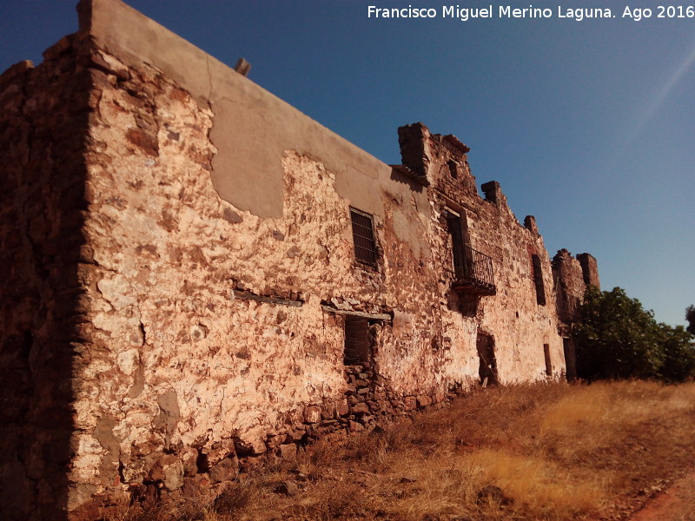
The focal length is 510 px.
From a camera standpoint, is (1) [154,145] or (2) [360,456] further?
(2) [360,456]

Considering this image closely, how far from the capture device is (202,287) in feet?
18.1

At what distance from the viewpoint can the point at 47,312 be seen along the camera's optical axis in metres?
4.62

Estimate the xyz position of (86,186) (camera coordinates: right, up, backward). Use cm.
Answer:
(-237, 67, -465)

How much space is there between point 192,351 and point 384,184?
5.30 meters

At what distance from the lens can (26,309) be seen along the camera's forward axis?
4844mm

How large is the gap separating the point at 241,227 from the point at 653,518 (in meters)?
5.31

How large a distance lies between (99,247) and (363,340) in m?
4.47

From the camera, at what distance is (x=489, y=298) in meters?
12.6

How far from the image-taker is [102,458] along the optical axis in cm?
438

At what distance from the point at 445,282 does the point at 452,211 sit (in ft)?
6.93

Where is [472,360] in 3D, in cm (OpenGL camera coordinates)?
(275, -221, -1130)

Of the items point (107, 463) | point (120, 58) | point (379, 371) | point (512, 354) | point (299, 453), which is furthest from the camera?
point (512, 354)

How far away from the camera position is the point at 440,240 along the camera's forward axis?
35.8 feet

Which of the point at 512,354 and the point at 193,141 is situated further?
the point at 512,354

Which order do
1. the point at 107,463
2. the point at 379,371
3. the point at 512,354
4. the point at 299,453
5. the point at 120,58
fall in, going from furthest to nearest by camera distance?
the point at 512,354, the point at 379,371, the point at 299,453, the point at 120,58, the point at 107,463

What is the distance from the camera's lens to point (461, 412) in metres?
9.10

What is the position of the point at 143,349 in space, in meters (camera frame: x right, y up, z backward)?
(-1.93, -0.84, -4.86)

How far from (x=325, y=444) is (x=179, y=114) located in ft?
14.9

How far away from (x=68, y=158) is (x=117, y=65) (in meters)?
1.12

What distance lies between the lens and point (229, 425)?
5.60 metres

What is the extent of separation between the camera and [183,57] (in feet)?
19.5

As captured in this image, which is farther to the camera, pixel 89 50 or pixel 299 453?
pixel 299 453
